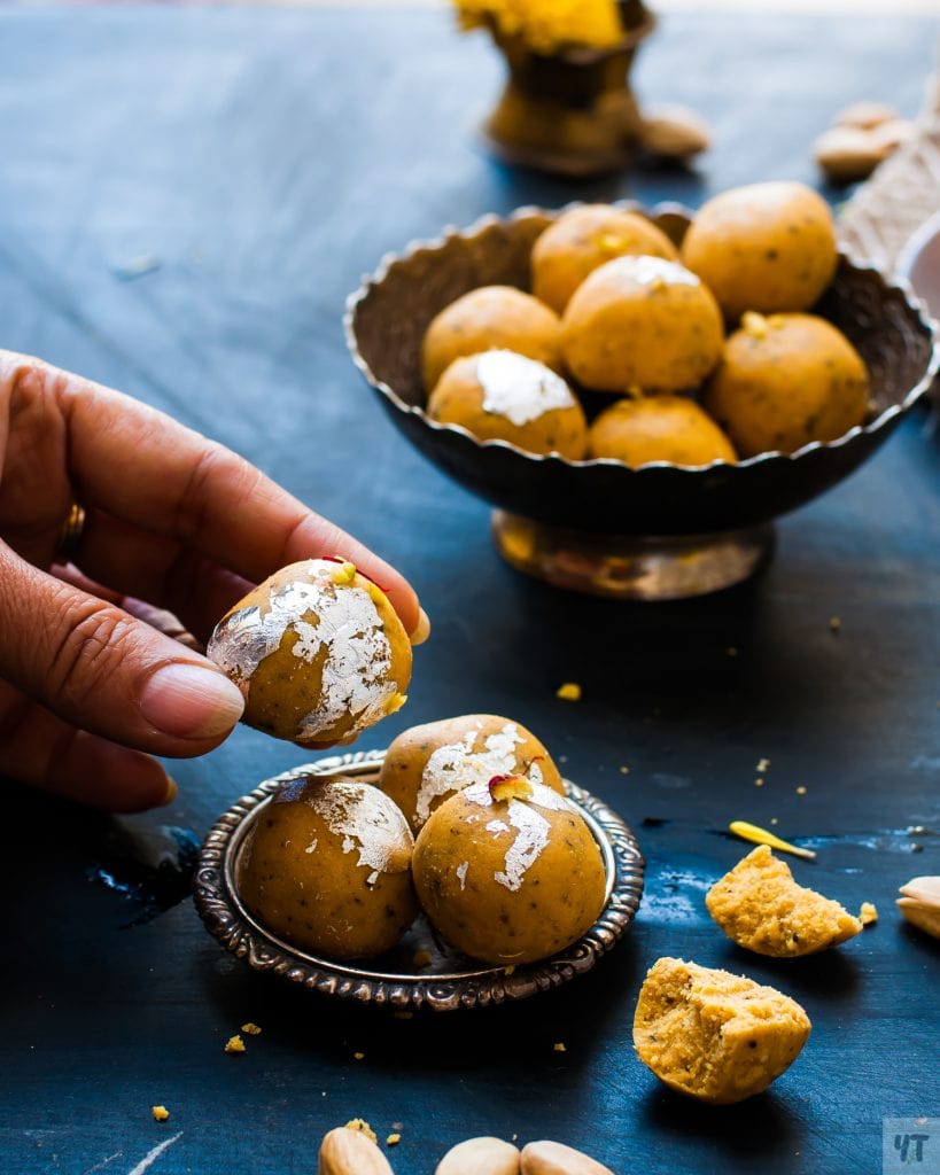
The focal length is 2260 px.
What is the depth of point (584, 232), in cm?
45.4
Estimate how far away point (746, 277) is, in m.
0.446
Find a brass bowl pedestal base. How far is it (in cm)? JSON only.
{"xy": [631, 559], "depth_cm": 43.9}
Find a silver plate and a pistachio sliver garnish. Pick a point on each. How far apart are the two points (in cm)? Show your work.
Silver plate: pixel (398, 963), depth ≈ 34.2 cm
Pistachio sliver garnish: pixel (768, 839), depth ≈ 37.5 cm
Difference in the image plane ≈ 6.2 cm
Depth difference = 37.5 - 34.2 = 3.3 cm
Straight-line distance = sqrt(difference in the image plane^2 + depth difference^2) = sqrt(6.2^2 + 3.3^2) = 7.0 cm
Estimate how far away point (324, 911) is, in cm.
33.5
